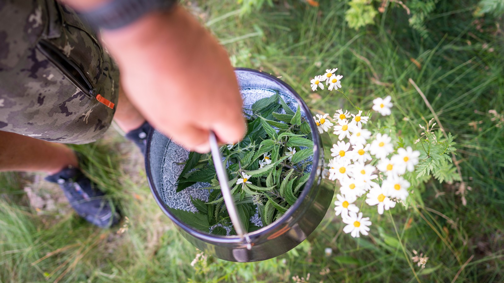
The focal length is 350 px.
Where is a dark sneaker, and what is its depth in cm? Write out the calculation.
Pixel: (85, 196)
Endpoints: (59, 171), (114, 224)
Size in pixels = √((114 − 59)² + (224 − 171)²) = 76 px
Actual size ≈ 21.7 cm
Distance = focal length × actual size ÷ size in pixels = 350 × 21.7 ÷ 76 = 99.9 cm
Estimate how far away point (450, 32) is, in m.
0.930
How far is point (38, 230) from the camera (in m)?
1.002
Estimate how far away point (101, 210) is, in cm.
100.1
